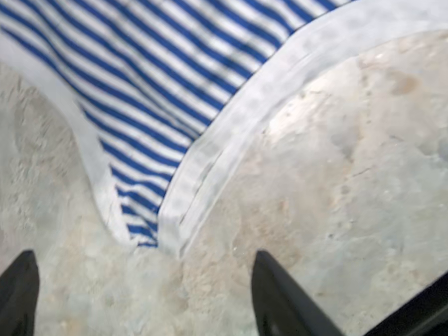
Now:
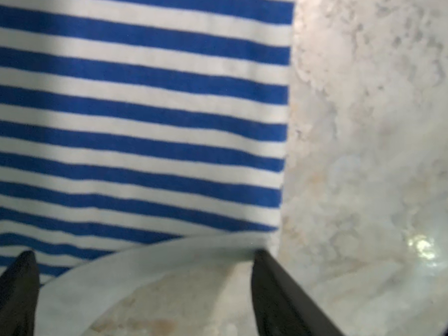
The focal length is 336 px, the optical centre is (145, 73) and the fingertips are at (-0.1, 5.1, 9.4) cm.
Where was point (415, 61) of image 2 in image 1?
out of view
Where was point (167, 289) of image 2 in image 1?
[436, 50]
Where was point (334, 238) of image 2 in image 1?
out of view
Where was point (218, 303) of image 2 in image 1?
out of view
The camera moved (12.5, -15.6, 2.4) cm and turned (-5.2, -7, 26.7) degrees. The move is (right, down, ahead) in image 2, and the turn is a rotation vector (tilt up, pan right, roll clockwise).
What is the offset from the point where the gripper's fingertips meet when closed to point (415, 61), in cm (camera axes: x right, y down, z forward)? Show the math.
Match in image 1: out of view, so can't triangulate
Depth by eye ≈ 8.1 cm
Right of the camera = (x − centre x) × depth ÷ focal length = (415 − 145) × 8.1 ÷ 336 = 6.5 cm
Down from the camera = (y − centre y) × depth ÷ focal length = (61 − 73) × 8.1 ÷ 336 = -0.3 cm
Offset = (right, down, depth) − fingertips = (6.5, -0.3, 8.1) − (-0.1, 5.1, 9.4) = (6.6, -5.4, -1.3) cm
Between the fingers? no
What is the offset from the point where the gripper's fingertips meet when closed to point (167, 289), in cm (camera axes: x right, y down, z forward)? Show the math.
Match in image 1: (436, 50)
Lens distortion: small
Without the rotation = (436, 50) rotated by (5.2, 7, -26.7) degrees = (469, -144)
Disparity in y = -144 − 289 = -433 px
Pixels from centre = -144 − 73 = -217 px
Depth = (focal length × move down − pixels from centre × move ahead) ÷ disparity = (336 × (-15.6) − (-217) × 2.4) ÷ (-433) = (-5241.6 − (-520.8)) ÷ (-433) = -4720.8 ÷ (-433) = 10.9 cm
Right of the camera ≈ 0.7 cm
Down from the camera ≈ 6.5 cm
Offset = (right, down, depth) − fingertips = (0.7, 6.5, 10.9) − (-0.1, 5.1, 9.4) = (0.8, 1.4, 1.5) cm
Between the fingers? no
